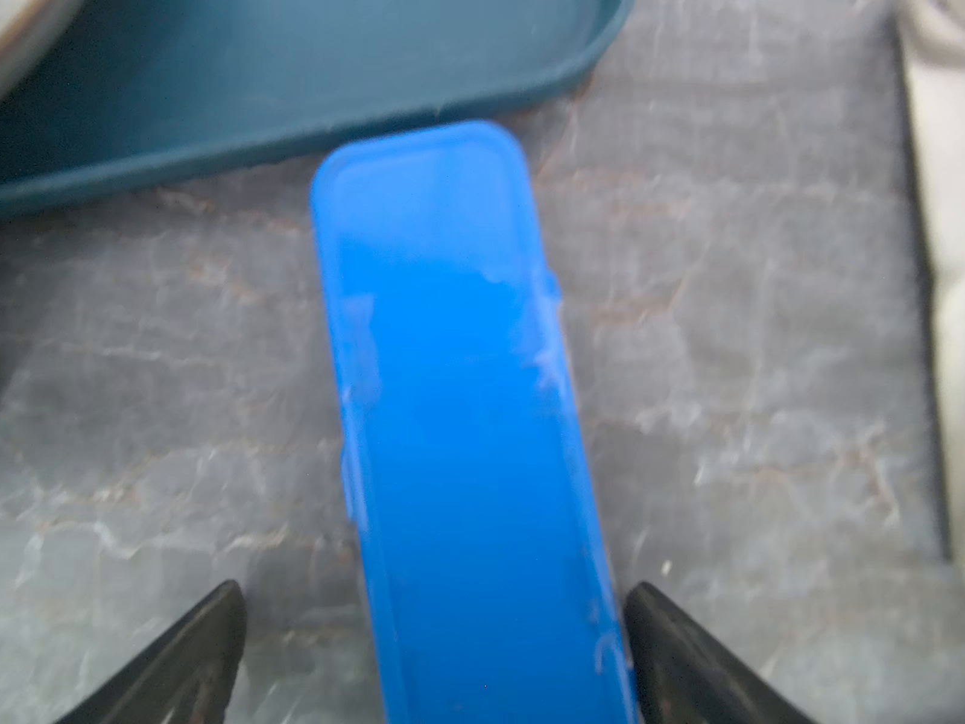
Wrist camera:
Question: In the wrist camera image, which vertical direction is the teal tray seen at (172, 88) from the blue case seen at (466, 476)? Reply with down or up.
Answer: Up

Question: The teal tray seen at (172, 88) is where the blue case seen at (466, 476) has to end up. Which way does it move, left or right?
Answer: Left

